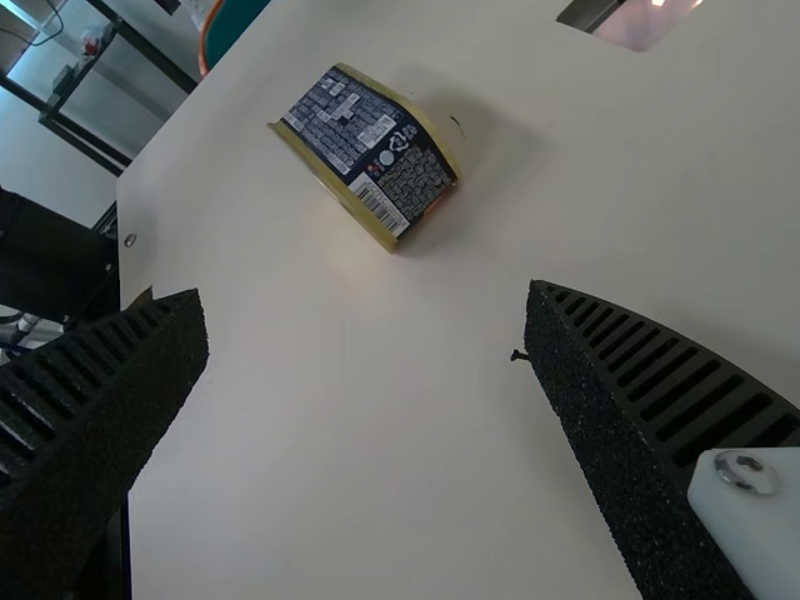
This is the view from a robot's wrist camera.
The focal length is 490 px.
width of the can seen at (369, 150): 2.0 inches.
